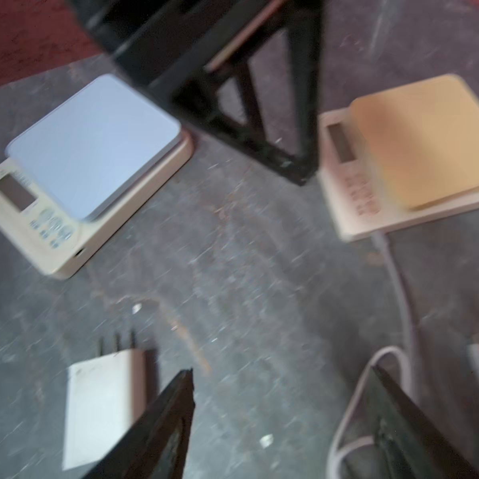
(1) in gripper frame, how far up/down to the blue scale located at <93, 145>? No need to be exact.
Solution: It's 0.04 metres up.
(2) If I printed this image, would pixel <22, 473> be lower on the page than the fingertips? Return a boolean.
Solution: True.
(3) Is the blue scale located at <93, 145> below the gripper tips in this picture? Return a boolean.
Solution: False.
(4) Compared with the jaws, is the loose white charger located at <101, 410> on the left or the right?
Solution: Pretty sure it's left.
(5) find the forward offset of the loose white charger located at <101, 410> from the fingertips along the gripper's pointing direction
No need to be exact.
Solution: It's 0.05 metres.
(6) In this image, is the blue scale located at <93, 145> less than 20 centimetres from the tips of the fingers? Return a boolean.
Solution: False
